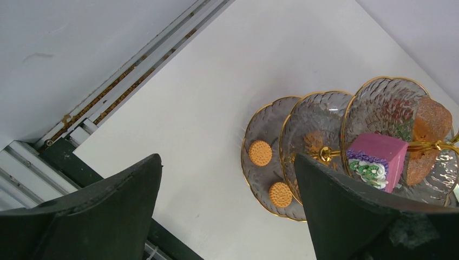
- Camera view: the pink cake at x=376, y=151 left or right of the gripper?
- Pretty sure it's right.
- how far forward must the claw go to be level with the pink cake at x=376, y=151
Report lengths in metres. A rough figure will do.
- Looks like 0.05 m.
